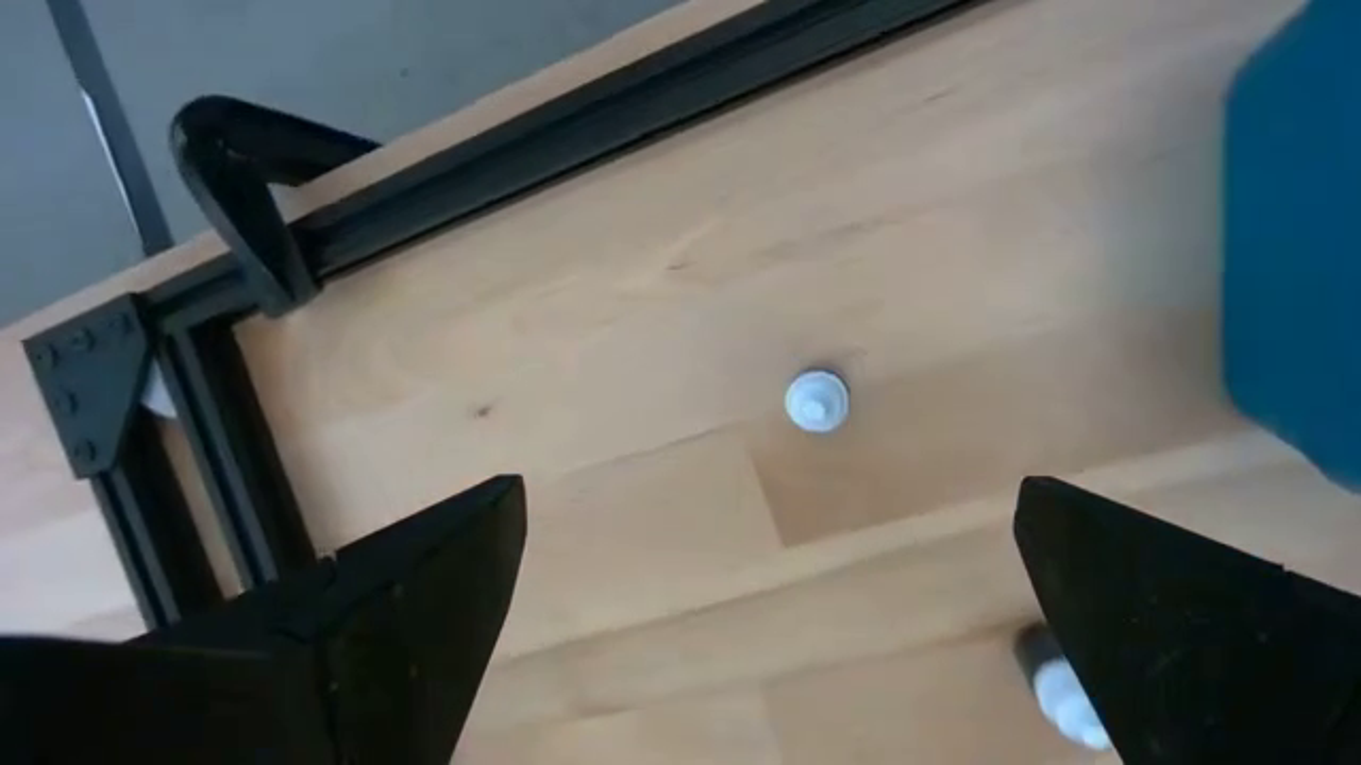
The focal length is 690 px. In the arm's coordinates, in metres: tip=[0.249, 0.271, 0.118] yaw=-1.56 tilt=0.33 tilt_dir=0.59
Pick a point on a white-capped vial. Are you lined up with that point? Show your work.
White-capped vial: at (815, 400)
Going straight down, the gripper lands at: (785, 417)
Error right in the image ≈ 0.010 m
Error up in the image ≈ 0.009 m
Image right, in the arm's axes = (cos(yaw), sin(yaw)) = (cos(-1.56), sin(-1.56)) = (0.011, -1.000)
Image up, in the arm's axes = (-sin(yaw), cos(yaw)) = (1.000, 0.011)
Move = error right · image right + error up · image up = 0.010 · (0.011, -1.000) + 0.009 · (1.000, 0.011) = (0.009, -0.010) m
Goal = tip + move = (0.249, 0.271) + (0.009, -0.010) = (0.258, 0.261) m
Distance to move = √(0.009² + (-0.010)²) = 0.013 m
Lined up (within 0.02 m)? 0.013 < 0.02, so yes
